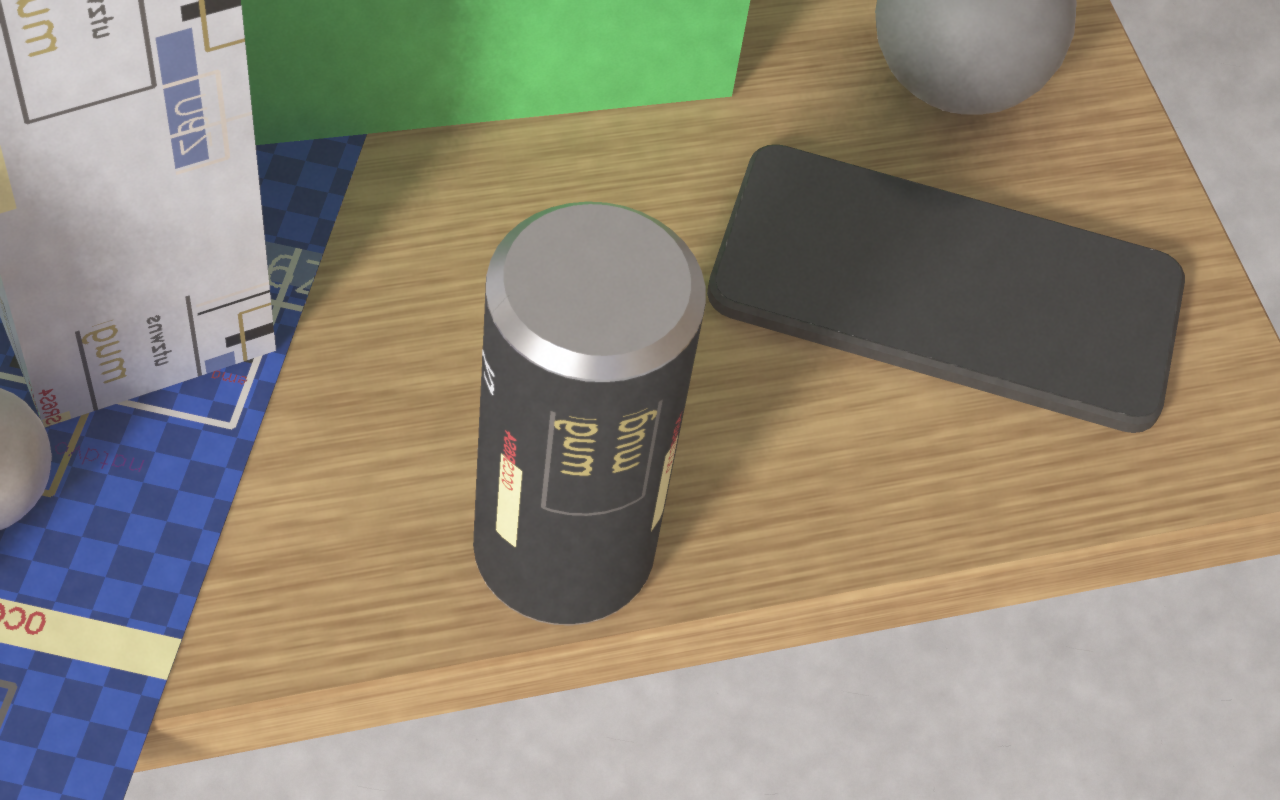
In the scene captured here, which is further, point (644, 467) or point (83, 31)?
point (644, 467)

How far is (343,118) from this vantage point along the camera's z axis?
669mm

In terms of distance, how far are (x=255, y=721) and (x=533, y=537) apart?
0.10 meters

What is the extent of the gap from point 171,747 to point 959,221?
300 millimetres

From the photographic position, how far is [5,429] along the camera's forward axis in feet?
1.83

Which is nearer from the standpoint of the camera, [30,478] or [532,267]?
[532,267]

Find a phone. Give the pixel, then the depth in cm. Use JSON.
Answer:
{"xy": [950, 287], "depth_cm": 65.6}

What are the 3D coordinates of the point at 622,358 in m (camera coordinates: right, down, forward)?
(-0.004, -0.010, 0.477)

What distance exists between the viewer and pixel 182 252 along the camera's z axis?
0.57 meters

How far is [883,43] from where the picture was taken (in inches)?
26.93

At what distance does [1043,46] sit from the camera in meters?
0.67

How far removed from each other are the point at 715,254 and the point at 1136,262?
5.42 inches

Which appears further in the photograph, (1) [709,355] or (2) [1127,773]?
(2) [1127,773]

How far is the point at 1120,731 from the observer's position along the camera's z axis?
155.4 cm

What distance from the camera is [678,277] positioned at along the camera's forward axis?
490mm

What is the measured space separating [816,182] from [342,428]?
0.18 meters

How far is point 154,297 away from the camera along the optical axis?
57.9cm

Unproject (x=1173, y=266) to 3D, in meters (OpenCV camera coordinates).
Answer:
(0.174, -0.044, 0.669)
